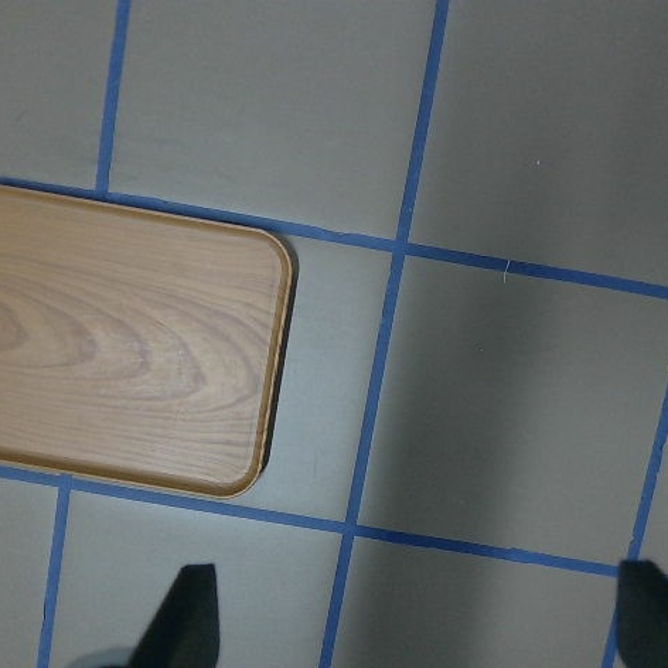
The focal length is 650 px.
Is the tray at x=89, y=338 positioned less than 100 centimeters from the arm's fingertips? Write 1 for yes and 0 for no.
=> 1
